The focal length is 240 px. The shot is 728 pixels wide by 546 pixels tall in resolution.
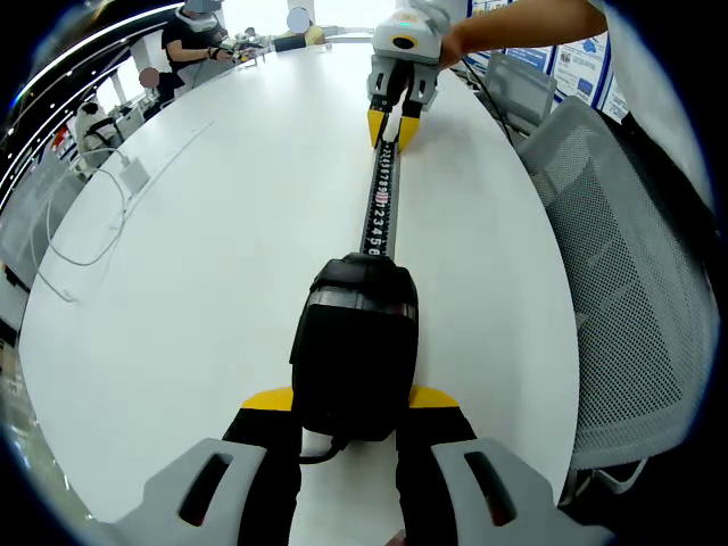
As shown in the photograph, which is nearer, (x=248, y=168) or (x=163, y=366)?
(x=163, y=366)

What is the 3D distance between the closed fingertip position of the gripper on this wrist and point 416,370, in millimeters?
51

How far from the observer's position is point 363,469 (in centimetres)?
11.5

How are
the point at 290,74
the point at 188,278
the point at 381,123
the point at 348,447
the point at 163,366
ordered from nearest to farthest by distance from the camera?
the point at 348,447
the point at 163,366
the point at 188,278
the point at 381,123
the point at 290,74

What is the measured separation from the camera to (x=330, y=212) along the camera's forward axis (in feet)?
0.720

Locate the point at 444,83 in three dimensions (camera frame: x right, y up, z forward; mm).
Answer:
(237, 527, 474)

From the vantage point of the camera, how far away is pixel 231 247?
0.202m

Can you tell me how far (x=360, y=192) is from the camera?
0.232m

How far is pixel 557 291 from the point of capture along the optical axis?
17.6 cm

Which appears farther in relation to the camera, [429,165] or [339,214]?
[429,165]

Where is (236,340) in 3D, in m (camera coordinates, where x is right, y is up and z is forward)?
(-0.092, -0.049, 0.161)

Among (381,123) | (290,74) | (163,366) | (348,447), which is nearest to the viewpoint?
(348,447)

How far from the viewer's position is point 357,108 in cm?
34.8

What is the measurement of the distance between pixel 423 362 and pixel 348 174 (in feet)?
0.660

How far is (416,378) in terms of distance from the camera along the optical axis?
14.8 cm

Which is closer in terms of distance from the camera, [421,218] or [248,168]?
[421,218]

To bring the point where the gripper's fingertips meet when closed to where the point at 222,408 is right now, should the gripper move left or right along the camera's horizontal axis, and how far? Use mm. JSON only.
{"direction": "left", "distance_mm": 101}

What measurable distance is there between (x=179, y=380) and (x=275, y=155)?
0.278m

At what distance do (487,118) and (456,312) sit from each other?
43.2 cm

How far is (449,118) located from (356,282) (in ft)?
1.356

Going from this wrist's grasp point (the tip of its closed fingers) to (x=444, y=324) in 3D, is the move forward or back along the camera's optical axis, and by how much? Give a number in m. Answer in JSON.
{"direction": "forward", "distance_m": 0.051}

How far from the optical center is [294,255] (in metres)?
0.196

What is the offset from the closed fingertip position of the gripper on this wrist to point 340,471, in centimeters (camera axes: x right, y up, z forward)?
(-1.4, -6.5, -0.1)

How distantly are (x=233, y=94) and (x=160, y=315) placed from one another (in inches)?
26.01

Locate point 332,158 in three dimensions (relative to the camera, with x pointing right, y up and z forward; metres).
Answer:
(-0.030, 0.139, 0.264)

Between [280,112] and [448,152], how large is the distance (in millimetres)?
311

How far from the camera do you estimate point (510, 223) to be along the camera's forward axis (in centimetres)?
21.5
